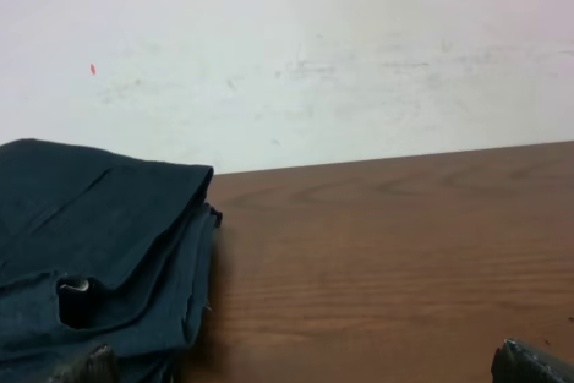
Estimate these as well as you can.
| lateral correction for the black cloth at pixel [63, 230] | left |
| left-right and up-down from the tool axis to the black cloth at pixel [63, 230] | left 17.1 centimeters, down 5.6 centimeters |
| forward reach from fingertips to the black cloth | 17.5 centimeters |
